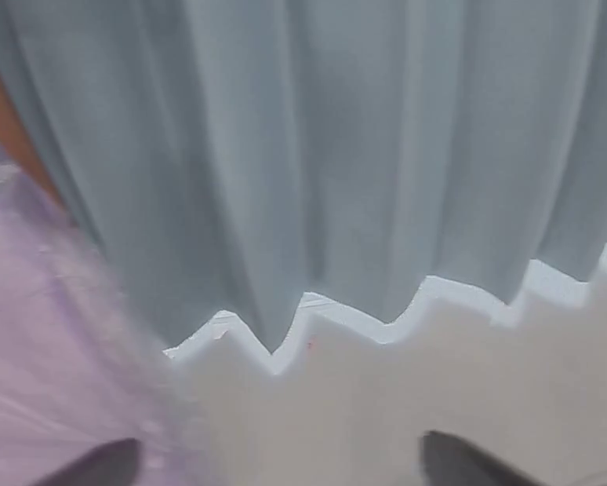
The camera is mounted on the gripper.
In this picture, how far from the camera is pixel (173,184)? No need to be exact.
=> 472 mm or so.
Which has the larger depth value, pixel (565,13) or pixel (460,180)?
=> The more distant is pixel (460,180).
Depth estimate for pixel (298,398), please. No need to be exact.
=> Around 612 mm.
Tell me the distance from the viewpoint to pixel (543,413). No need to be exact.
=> Approximately 556 mm.
